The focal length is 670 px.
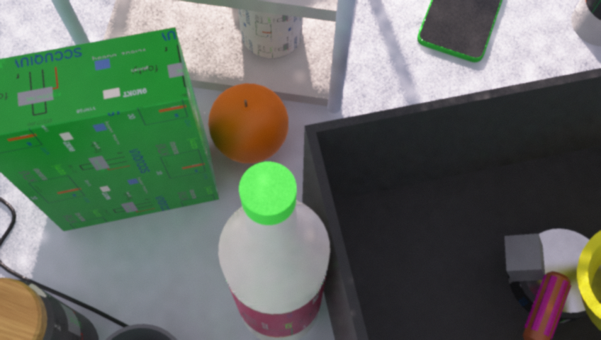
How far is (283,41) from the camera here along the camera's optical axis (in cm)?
68.3

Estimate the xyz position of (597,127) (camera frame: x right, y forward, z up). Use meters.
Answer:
(0.283, 0.638, 0.040)

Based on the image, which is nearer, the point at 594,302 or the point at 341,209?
the point at 594,302

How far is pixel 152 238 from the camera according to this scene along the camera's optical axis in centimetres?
65.2

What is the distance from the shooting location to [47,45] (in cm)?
73.5

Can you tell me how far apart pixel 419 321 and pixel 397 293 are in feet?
0.11

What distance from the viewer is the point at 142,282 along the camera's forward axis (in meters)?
0.64

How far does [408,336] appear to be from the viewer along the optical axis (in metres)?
0.62

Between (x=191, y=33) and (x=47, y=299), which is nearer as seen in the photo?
(x=47, y=299)

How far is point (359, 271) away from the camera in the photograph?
0.64m

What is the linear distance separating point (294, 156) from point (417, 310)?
0.640ft

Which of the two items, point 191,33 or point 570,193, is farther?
point 191,33

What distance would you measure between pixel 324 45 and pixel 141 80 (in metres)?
0.28

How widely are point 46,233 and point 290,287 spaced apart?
32.7 cm

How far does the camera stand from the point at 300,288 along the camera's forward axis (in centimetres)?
43.9

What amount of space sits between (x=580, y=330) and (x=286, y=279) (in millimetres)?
338

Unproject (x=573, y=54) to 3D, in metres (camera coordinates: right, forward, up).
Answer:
(0.298, 0.735, 0.126)

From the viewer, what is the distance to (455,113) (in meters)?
0.53

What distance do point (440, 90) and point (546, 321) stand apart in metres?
0.27

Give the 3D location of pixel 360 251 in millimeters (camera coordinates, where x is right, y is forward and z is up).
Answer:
(58, 646, -79)

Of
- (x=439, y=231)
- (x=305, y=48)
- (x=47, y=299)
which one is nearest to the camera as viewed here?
(x=47, y=299)

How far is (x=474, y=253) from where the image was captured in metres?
0.65

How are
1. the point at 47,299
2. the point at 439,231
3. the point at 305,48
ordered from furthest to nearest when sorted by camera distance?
the point at 305,48, the point at 439,231, the point at 47,299
